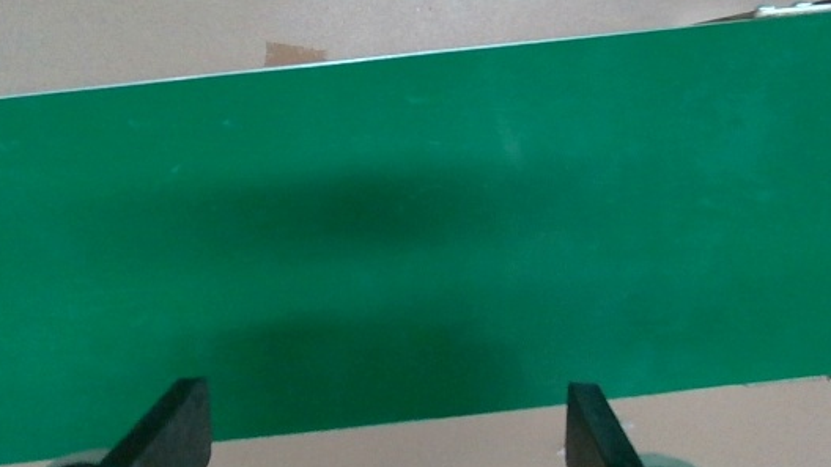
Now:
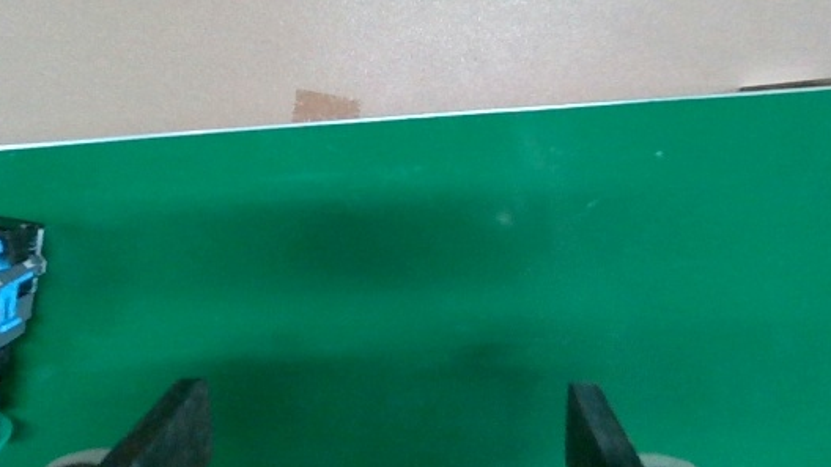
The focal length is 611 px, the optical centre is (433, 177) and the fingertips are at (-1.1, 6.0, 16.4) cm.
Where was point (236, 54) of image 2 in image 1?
[209, 11]
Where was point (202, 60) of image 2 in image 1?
[177, 17]
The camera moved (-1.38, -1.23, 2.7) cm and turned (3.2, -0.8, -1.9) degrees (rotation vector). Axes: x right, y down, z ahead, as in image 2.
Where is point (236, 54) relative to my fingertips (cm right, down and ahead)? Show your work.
Same point in image 1: (209, 11)
Lens distortion: small, but the point shifts too little to triangulate reliably
Depth ~ 27.0 cm
Right of the camera = (x - centre x) * depth / focal length = (236 - 433) * 27.0 / 611 = -8.7 cm
Down from the camera = (y - centre y) * depth / focal length = (54 - 177) * 27.0 / 611 = -5.4 cm
Offset = (right, down, depth) - fingertips = (-8.7, -5.4, 27.0) - (-1.1, 6.0, 16.4) = (-7.6, -11.4, 10.6) cm
Between the fingers? no
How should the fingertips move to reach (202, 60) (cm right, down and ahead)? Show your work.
Same point in image 1: (177, 17)
Lens distortion: small, but the point shifts too little to triangulate reliably
Depth ~ 27.0 cm
Right of the camera = (x - centre x) * depth / focal length = (202 - 433) * 27.0 / 611 = -10.2 cm
Down from the camera = (y - centre y) * depth / focal length = (60 - 177) * 27.0 / 611 = -5.2 cm
Offset = (right, down, depth) - fingertips = (-10.2, -5.2, 27.0) - (-1.1, 6.0, 16.4) = (-9.1, -11.2, 10.6) cm
Between the fingers? no
